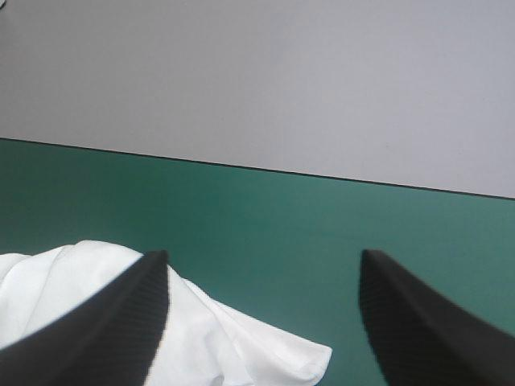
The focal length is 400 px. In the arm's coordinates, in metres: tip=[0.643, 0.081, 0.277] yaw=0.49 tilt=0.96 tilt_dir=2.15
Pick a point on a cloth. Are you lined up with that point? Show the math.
Cloth: at (213, 345)
Going straight down, the gripper lands at: (285, 364)
Offset right in the image: about -0.046 m
Offset up in the image: about 0.010 m
Image right, in the arm's axes = (cos(yaw), sin(yaw)) = (cos(0.49), sin(0.49)) = (0.882, 0.471)
Image up, in the arm's axes = (-sin(yaw), cos(yaw)) = (-0.471, 0.882)
Move = offset right * image right + offset up * image up = -0.046 * (0.882, 0.471) + 0.010 * (-0.471, 0.882) = (-0.045, -0.013) m
Goal = tip + move = (0.643, 0.081) + (-0.045, -0.013) = (0.598, 0.068) m
Length of the move = sqrt((-0.045)^2 + (-0.013)^2) = 0.047 m
Lined up (within 0.02 m)? 0.047 >= 0.02, so no
